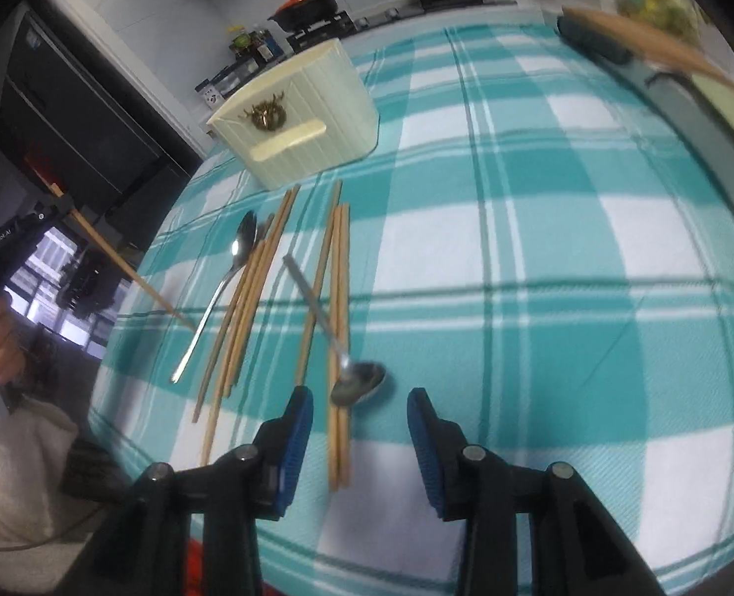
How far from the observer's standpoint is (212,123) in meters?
0.26

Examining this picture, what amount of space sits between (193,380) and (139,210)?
131.5 centimetres

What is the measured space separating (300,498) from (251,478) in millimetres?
118

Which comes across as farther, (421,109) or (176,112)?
(176,112)

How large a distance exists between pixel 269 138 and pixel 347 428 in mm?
290

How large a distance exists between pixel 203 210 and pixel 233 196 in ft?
0.25

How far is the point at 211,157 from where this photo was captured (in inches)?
23.92

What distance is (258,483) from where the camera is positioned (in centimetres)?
6.2

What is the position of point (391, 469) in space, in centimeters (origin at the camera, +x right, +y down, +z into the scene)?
(1.4, 9.2, 14.6)

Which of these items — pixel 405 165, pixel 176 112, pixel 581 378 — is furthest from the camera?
pixel 176 112

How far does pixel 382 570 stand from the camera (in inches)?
4.42

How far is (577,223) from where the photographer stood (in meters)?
0.17

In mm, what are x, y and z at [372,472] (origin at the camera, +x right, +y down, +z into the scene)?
(4, 96, 148)

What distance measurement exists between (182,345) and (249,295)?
0.11 m

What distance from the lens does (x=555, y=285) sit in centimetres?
15.9

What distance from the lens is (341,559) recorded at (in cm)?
12.3

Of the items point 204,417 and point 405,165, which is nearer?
point 204,417

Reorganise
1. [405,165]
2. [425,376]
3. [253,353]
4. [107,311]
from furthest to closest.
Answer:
[107,311]
[405,165]
[253,353]
[425,376]

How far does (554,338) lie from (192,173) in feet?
3.69

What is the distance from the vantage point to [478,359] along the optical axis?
159 millimetres

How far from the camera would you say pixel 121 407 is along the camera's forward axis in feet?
0.93

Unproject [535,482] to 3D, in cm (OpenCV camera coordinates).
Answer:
(4.7, 4.9, 6.2)

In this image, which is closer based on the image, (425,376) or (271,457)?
(271,457)
